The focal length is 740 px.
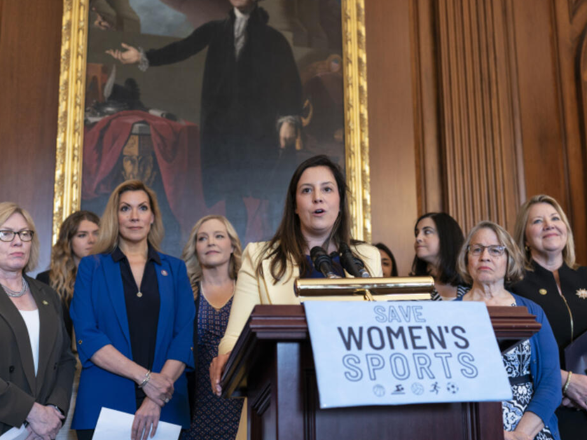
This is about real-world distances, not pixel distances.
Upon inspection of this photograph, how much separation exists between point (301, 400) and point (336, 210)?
96cm

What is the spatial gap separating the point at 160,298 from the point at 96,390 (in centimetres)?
52

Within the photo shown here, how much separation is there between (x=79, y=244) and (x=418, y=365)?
3.23m

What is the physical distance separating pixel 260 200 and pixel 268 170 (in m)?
0.24

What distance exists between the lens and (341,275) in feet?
7.48

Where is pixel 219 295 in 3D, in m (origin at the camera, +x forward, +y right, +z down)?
(4.03, -0.40, 0.41)

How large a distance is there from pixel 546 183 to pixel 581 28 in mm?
1489

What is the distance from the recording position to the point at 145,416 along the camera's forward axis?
334 centimetres

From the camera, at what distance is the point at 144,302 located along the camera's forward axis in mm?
3568

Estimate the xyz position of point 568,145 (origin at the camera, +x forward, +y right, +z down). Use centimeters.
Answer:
(619, 232, -63)

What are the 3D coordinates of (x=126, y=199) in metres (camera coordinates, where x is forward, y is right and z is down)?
(3.75, -0.85, -0.10)

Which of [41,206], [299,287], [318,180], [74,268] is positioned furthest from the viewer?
[41,206]

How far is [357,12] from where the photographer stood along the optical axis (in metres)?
5.89

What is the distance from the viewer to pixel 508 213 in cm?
589

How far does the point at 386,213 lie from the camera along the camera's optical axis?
18.5 feet

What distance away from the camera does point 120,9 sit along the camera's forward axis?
17.9 ft

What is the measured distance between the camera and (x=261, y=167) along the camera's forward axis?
5.44 m

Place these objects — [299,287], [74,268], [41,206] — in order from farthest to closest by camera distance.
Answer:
[41,206]
[74,268]
[299,287]

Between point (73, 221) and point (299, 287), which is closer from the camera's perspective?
point (299, 287)

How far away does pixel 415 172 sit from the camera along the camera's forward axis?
19.1 feet

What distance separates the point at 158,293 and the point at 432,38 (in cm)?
363

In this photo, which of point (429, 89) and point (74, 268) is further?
point (429, 89)

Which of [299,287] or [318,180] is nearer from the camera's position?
[299,287]
